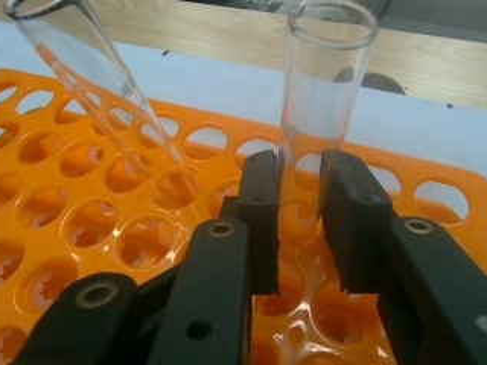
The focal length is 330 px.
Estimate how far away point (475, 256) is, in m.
0.10
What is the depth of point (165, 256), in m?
0.11
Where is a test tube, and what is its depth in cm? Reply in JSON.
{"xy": [58, 25], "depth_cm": 6.7}
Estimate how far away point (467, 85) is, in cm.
23.6
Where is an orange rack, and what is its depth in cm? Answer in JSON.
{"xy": [60, 219], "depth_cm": 11.6}
